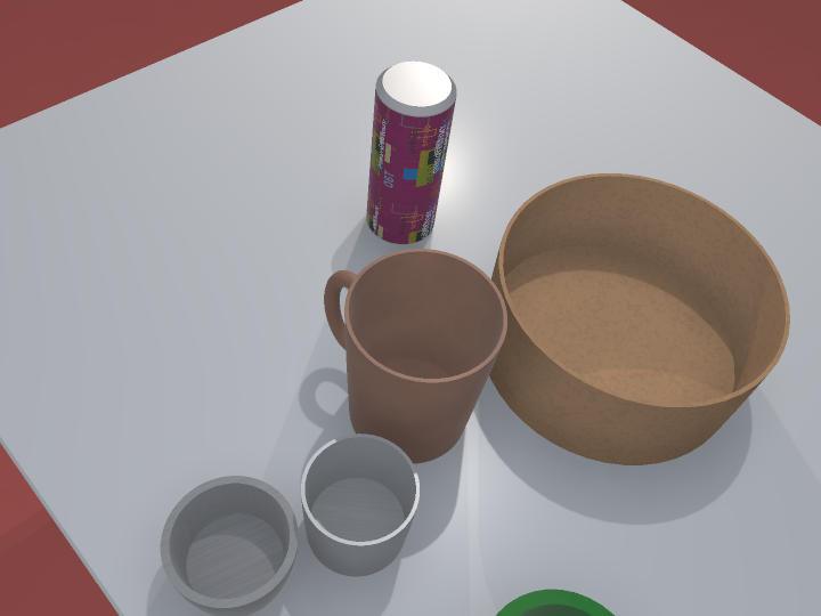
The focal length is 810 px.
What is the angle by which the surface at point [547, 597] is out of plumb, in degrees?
~90 deg
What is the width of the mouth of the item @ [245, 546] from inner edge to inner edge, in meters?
~0.063 m
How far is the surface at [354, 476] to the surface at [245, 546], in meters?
~0.075 m
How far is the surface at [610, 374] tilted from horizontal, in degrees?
~0 deg
